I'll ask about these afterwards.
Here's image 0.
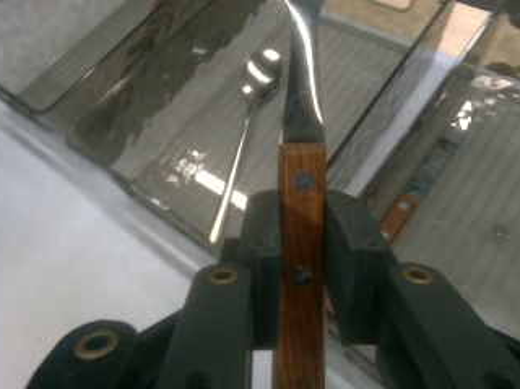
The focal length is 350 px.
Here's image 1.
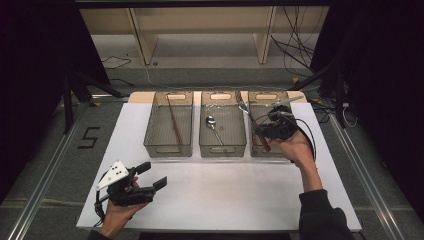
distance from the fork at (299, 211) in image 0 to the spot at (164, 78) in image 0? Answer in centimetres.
22.0 centimetres

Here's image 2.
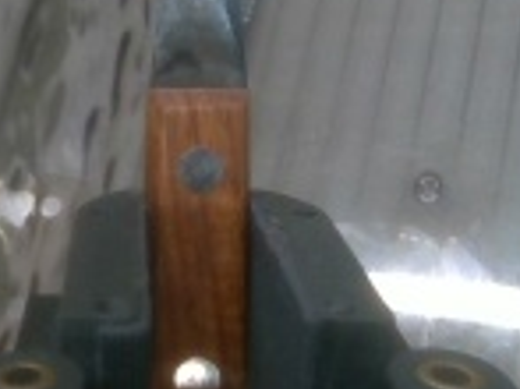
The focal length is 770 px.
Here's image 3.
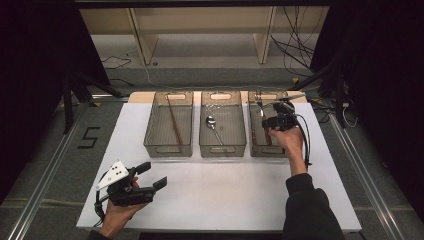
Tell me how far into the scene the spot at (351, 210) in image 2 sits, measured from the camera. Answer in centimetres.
19.7 centimetres

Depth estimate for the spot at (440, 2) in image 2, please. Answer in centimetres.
21.5 centimetres

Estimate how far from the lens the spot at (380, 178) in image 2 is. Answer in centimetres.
20.0 centimetres

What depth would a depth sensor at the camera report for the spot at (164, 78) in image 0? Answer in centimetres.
26.8 centimetres

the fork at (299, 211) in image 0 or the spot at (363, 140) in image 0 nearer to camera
the fork at (299, 211) in image 0

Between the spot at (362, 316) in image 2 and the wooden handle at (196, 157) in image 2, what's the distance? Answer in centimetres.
2.6 centimetres

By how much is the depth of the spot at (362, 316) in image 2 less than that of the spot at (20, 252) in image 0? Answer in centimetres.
20.7 centimetres

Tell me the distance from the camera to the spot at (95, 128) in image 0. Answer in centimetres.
24.0 centimetres

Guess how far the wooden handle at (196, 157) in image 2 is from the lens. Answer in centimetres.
8.7 centimetres

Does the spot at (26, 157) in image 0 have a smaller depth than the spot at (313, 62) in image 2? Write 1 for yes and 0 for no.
0

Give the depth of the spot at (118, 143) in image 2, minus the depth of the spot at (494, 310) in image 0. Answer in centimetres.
-3.0 centimetres

